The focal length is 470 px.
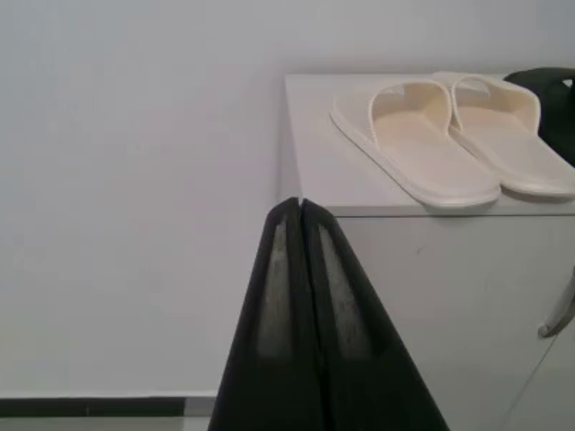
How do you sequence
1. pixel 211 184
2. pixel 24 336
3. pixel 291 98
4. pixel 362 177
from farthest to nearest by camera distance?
pixel 24 336, pixel 211 184, pixel 291 98, pixel 362 177

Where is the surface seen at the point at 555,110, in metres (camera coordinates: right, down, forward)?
(0.224, -0.088, 0.401)

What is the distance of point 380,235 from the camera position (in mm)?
310

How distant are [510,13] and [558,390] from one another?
38.2 centimetres

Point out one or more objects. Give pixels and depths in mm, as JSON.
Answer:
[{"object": "cream slippers", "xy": [456, 135], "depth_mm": 362}]

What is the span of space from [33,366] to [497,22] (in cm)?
82.8

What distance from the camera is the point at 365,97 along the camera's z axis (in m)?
0.389

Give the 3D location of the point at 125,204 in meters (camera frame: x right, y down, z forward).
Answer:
(-0.204, -0.014, 0.571)

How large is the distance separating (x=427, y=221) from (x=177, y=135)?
323 millimetres

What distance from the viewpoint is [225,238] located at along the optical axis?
0.615 m

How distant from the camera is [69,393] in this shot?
2.597 ft

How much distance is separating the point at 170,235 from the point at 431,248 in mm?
381

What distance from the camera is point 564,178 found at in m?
0.312

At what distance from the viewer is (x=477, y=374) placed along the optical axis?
0.425 metres

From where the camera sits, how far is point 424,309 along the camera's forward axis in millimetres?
362

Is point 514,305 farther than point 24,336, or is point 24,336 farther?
point 24,336

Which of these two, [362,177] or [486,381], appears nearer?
[362,177]

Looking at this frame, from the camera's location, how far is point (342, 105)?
0.396m
